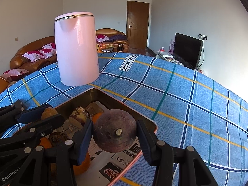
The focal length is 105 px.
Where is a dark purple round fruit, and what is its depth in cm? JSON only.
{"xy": [114, 131], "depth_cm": 9.5}
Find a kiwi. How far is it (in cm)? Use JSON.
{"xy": [49, 112], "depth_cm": 12.1}
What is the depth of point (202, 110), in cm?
21.1
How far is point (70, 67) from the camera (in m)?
0.275
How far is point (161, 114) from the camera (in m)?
0.214
